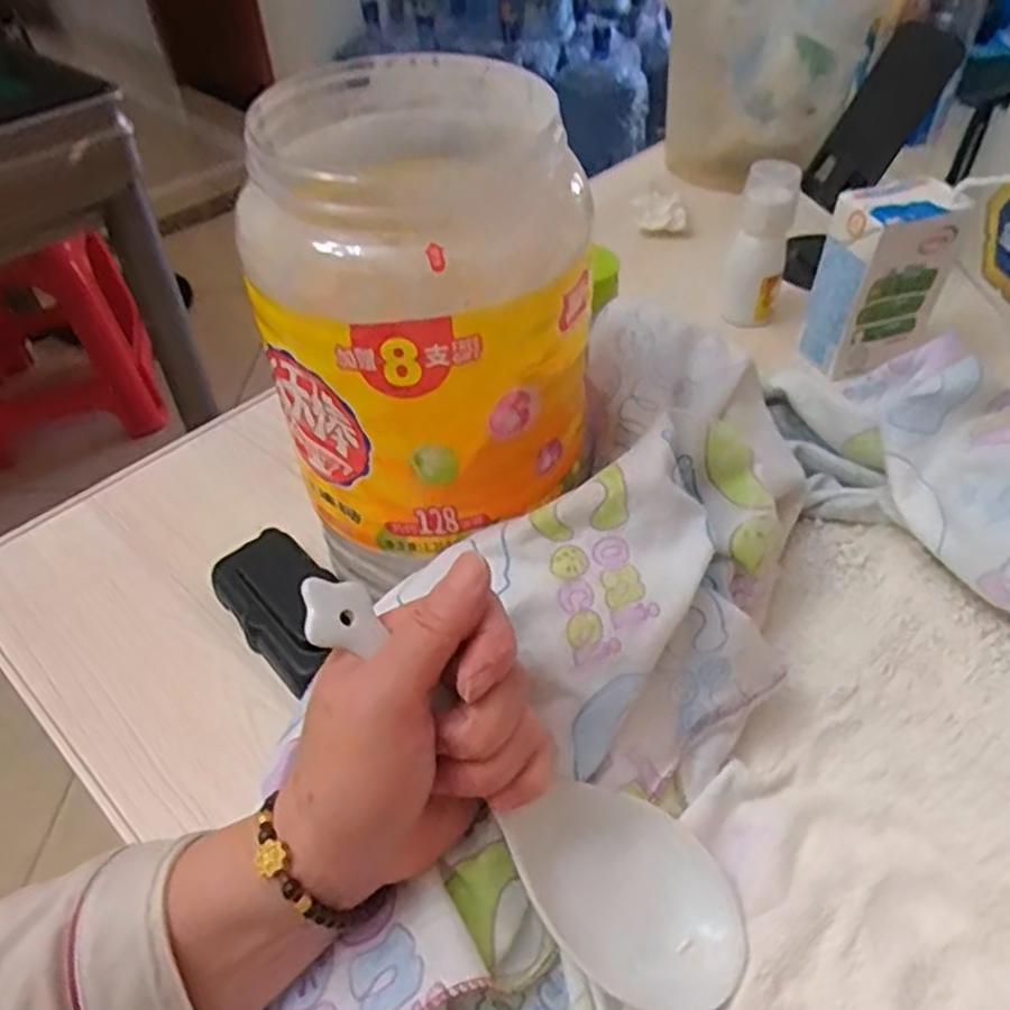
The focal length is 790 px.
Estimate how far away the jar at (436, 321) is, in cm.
35.3
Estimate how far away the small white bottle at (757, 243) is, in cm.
51.7
